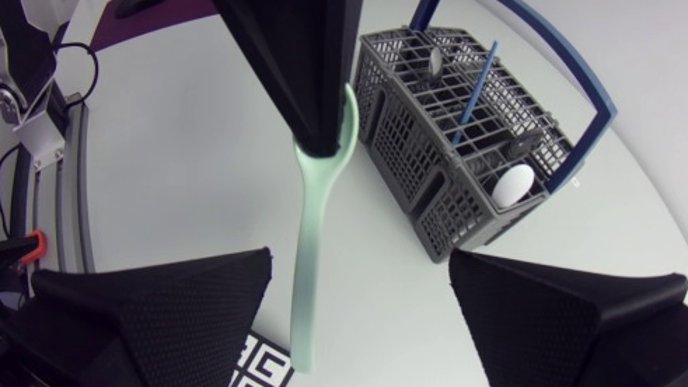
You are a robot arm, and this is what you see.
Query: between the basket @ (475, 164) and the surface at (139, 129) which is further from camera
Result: The surface at (139, 129) is farther.
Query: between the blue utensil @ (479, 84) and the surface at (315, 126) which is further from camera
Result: The blue utensil @ (479, 84) is farther.
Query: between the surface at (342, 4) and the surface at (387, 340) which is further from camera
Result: The surface at (387, 340) is farther.
